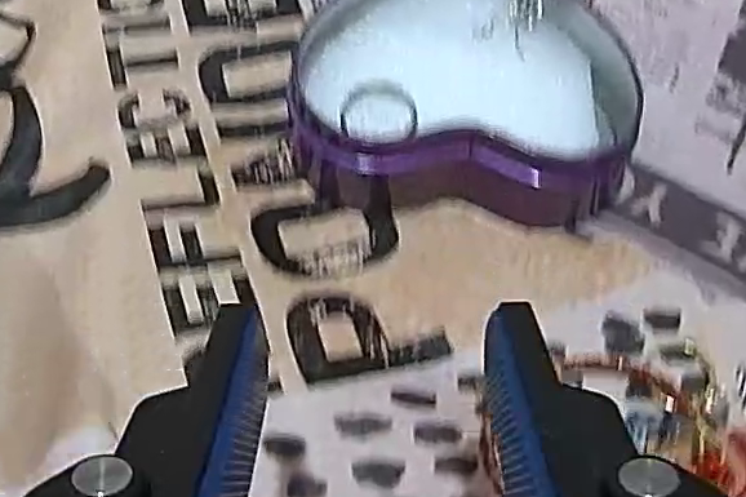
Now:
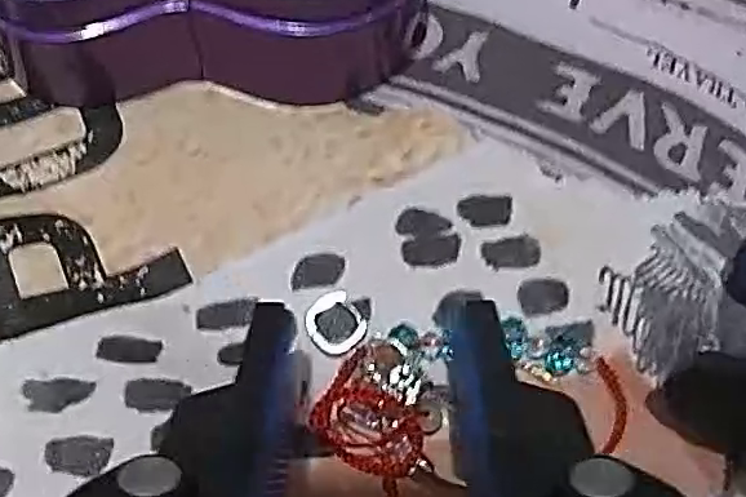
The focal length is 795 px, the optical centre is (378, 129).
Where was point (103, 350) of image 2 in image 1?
[394, 398]
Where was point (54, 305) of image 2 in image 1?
[352, 364]
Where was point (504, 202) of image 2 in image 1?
[674, 316]
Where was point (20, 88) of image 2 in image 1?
[310, 189]
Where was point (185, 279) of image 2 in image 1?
[447, 352]
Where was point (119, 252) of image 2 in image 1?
[399, 329]
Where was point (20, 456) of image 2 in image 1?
[333, 473]
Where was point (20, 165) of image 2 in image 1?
[317, 253]
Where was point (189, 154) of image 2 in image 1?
[448, 259]
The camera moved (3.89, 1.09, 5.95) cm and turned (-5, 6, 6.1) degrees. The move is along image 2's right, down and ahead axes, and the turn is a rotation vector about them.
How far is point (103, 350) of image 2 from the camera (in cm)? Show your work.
In image 1: (394, 398)
Lens distortion: too large to triangulate
Depth ≈ 13.1 cm
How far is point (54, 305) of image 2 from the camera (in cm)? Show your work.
In image 1: (352, 364)
Lens distortion: too large to triangulate
Depth ≈ 13.6 cm
